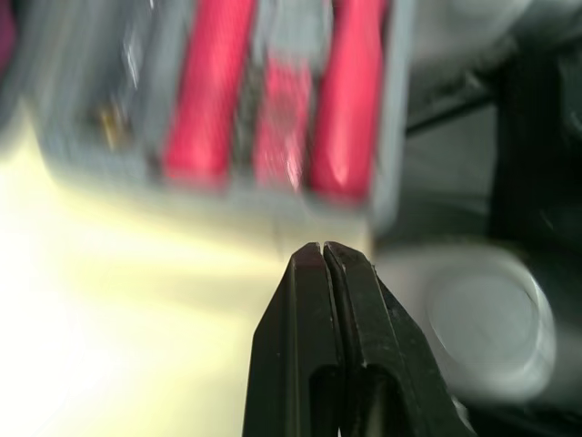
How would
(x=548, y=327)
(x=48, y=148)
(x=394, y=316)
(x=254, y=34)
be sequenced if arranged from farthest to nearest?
(x=548, y=327)
(x=254, y=34)
(x=48, y=148)
(x=394, y=316)

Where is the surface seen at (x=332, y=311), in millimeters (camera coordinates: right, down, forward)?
(7, 17, 66)

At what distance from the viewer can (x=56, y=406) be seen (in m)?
0.120

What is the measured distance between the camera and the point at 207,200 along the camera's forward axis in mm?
127

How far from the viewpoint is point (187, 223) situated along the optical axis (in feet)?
0.420

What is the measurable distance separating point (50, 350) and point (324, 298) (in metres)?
0.109

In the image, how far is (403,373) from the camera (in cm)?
5.5

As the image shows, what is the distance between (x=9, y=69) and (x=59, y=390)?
4.35 inches

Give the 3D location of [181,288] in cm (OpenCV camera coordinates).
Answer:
(-4.1, 2.6, 13.2)

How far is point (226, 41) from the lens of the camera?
13.0 centimetres

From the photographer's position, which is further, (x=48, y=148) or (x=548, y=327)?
(x=548, y=327)

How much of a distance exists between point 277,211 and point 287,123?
3.4 centimetres

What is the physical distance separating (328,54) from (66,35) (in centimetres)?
9.4

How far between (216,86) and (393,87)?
76 millimetres

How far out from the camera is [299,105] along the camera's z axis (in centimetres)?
13.8

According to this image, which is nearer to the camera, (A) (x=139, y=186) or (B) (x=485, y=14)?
(A) (x=139, y=186)

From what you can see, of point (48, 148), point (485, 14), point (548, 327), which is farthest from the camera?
point (485, 14)

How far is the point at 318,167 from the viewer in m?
0.134

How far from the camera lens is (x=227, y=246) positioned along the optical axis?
0.439 ft

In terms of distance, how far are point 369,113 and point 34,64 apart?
0.119 m

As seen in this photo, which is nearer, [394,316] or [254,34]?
[394,316]

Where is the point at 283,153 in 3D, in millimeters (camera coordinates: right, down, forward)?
(-4, -25, 135)

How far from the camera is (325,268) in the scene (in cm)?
7.6
